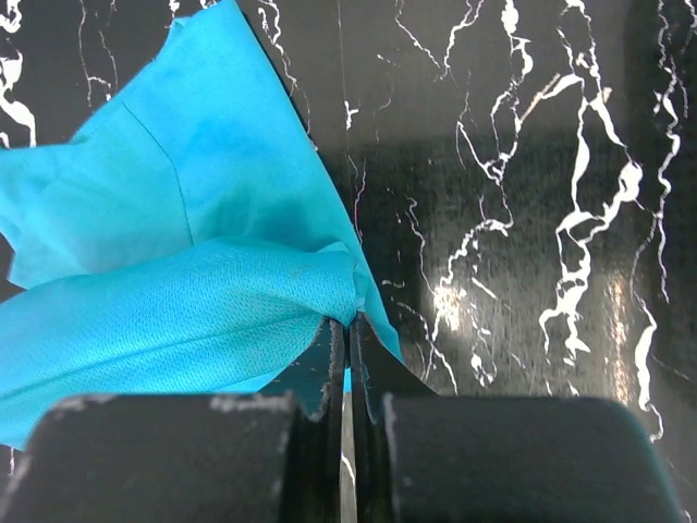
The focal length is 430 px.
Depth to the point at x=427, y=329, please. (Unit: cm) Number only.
25
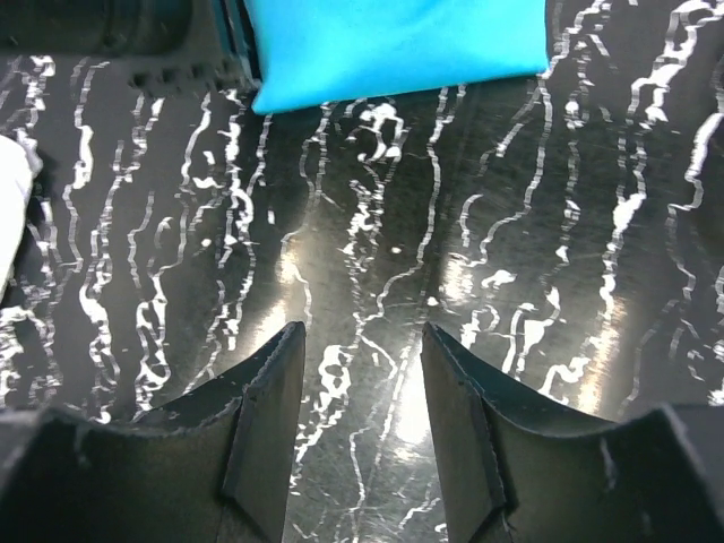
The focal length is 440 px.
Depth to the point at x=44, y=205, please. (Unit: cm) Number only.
37
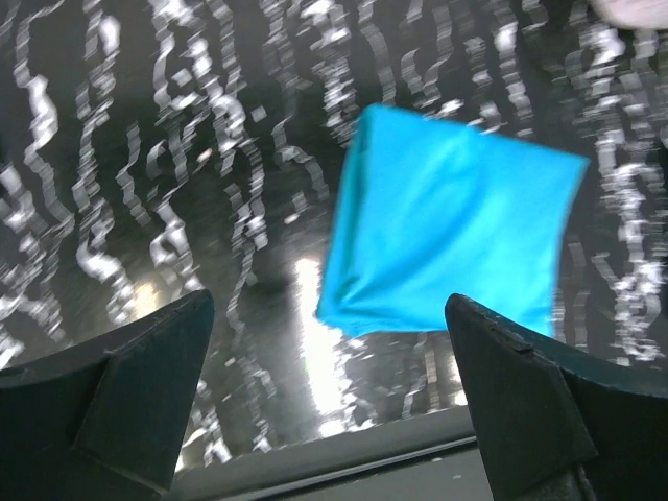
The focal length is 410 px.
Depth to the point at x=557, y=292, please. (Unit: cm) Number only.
42
